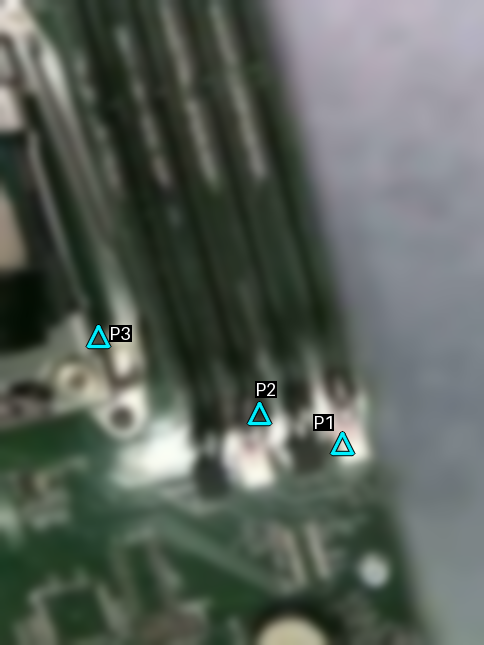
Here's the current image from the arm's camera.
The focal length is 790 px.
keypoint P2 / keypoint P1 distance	2 centimetres
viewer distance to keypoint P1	17 centimetres
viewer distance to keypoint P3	18 centimetres
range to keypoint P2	18 centimetres
